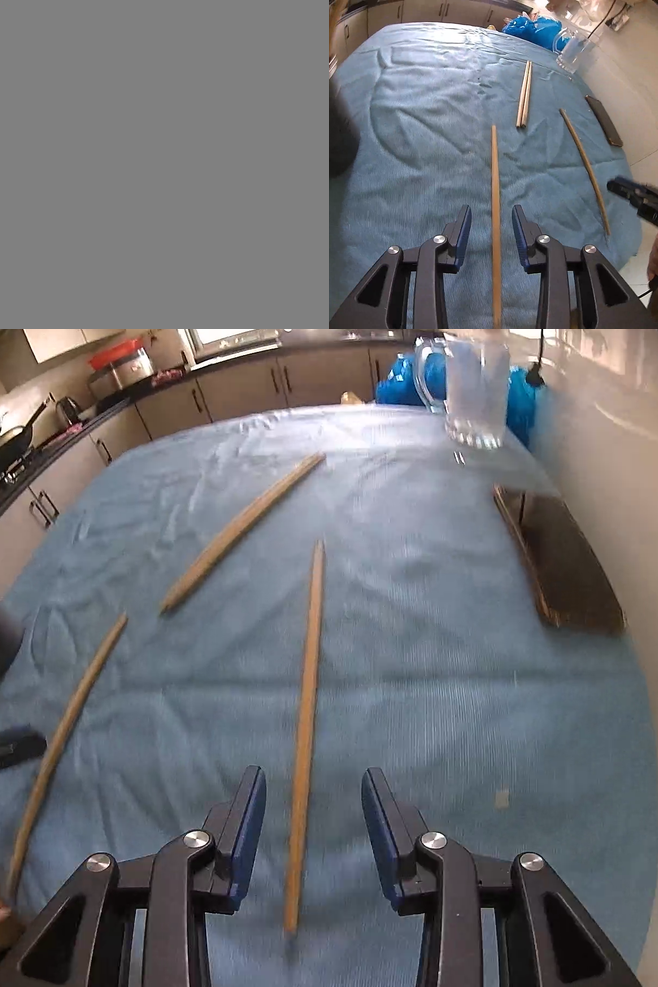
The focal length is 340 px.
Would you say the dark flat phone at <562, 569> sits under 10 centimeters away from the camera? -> no
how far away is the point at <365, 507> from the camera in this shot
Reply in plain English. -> Roughly 26.2 centimeters from the viewpoint.
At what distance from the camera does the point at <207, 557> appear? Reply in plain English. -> 24.1 centimeters from the camera.
